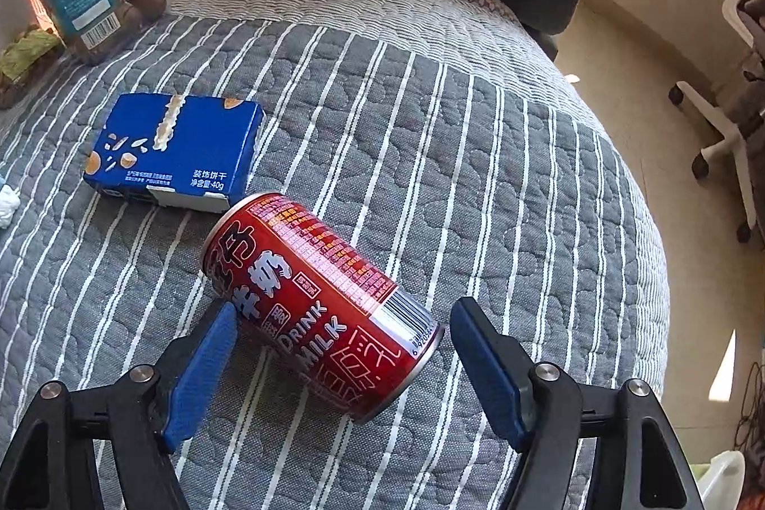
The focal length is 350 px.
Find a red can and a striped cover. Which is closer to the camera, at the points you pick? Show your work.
Red can: pixel (359, 339), depth ≈ 10.1 cm
Striped cover: pixel (478, 188), depth ≈ 18.3 cm
Depths: 10.1 < 18.3
Closer: red can
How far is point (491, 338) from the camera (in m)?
0.09
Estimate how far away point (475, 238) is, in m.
0.17
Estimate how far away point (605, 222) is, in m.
0.18
